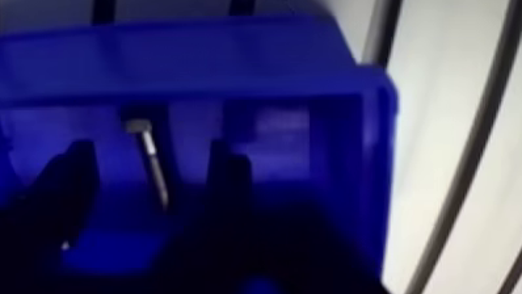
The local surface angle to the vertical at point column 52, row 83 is 0 degrees.
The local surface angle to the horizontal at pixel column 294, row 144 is 3 degrees.
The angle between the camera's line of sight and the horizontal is 63 degrees.
